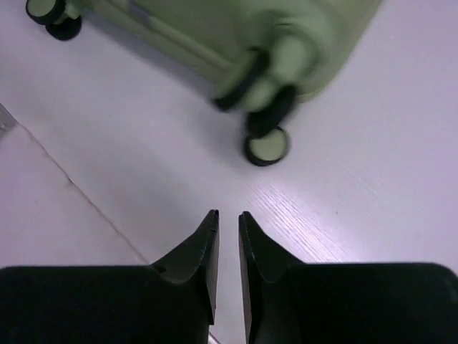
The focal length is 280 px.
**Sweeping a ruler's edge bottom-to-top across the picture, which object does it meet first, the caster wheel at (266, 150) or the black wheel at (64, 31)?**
the caster wheel

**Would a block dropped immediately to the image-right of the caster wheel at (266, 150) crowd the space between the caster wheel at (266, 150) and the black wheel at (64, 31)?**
no

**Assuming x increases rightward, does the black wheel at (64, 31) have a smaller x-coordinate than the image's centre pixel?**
yes

